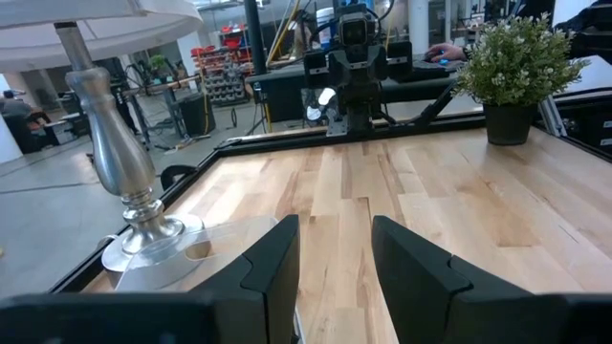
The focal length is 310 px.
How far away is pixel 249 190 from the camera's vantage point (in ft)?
1.86

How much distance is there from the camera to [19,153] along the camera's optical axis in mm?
3935

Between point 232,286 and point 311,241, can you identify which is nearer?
point 232,286

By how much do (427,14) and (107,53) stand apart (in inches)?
165.94

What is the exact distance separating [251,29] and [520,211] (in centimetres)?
114.1

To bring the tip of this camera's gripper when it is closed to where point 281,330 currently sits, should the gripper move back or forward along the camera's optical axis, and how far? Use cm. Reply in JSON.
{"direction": "back", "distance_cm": 3.6}

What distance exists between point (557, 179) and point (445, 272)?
0.50 meters

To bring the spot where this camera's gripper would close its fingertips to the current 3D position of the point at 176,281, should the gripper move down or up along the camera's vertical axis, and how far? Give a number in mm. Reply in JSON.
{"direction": "down", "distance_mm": 86}

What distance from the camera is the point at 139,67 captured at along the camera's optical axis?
4.07 m

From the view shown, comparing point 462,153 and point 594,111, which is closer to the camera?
point 462,153

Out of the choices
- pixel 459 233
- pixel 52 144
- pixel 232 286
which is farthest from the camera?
pixel 52 144

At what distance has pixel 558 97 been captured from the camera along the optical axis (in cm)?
66.2

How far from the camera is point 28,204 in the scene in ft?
8.80

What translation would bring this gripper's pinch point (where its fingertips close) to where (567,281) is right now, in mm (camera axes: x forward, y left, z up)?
(172, -228, -79)

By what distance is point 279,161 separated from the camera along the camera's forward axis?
66.4 centimetres

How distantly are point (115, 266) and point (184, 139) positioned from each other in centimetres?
383.7

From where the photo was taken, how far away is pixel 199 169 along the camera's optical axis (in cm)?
69.2

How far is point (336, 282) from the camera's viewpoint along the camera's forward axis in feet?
1.07

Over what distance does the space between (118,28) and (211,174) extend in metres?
0.35

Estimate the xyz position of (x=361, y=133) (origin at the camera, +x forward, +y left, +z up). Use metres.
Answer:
(0.727, -0.124, 0.098)

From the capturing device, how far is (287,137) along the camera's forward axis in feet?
2.58

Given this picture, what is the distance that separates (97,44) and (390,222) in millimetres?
407

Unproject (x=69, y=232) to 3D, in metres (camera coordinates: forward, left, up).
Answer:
(2.126, 1.662, -0.401)

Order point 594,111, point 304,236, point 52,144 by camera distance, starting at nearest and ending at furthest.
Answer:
point 304,236, point 594,111, point 52,144

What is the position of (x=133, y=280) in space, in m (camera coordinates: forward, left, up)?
(0.316, 0.181, -0.109)

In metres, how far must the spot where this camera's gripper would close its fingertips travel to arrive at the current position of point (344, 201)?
0.37
